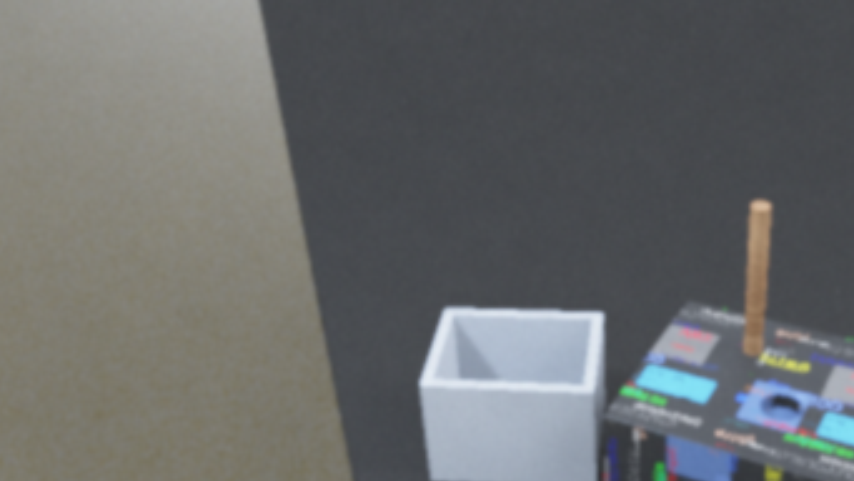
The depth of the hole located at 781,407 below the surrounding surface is 0.3 inches.
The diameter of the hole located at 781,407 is 0.6 inches.
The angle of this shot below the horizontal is 29°.
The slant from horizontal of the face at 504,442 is 90°.
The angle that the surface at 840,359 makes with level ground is 0°.
